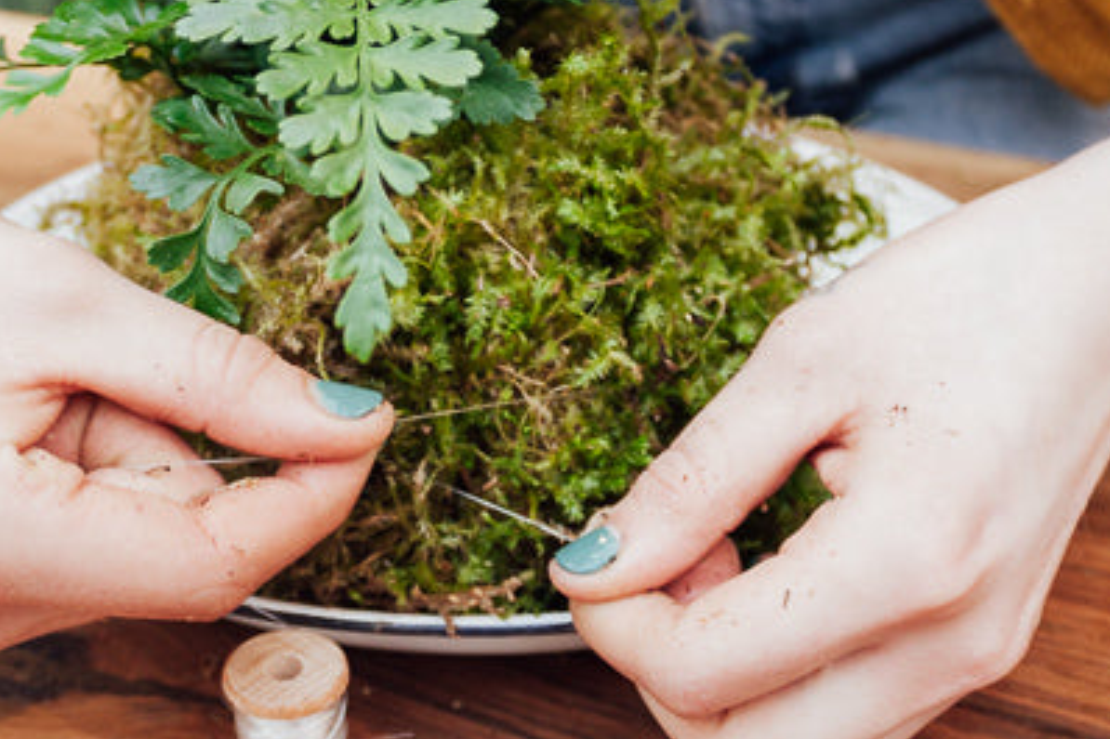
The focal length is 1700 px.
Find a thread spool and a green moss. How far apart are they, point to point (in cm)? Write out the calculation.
Thread spool: at (291, 726), depth ~ 37.0 cm
Green moss: at (542, 308), depth ~ 39.5 cm
Gap across the image ~ 10.7 cm
Depth gap = 39.5 - 37.0 = 2.5 cm
Total distance = sqrt(gap across the image**2 + depth gap**2) = sqrt(10.7**2 + 2.5**2) = 11.0 cm
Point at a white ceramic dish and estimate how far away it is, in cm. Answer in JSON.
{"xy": [472, 634], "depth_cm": 37.3}
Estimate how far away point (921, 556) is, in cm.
33.4
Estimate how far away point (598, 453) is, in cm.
39.2
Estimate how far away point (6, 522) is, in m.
0.334
